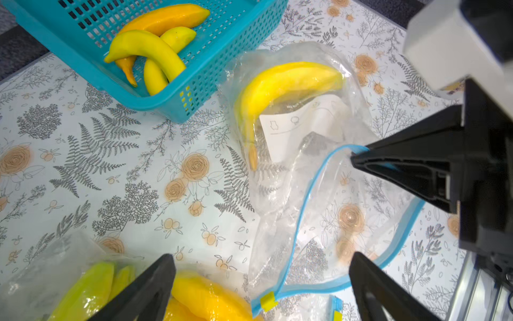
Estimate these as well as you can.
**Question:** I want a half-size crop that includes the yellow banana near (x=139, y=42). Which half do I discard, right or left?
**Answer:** right

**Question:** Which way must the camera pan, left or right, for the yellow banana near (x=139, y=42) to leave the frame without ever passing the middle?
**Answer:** right

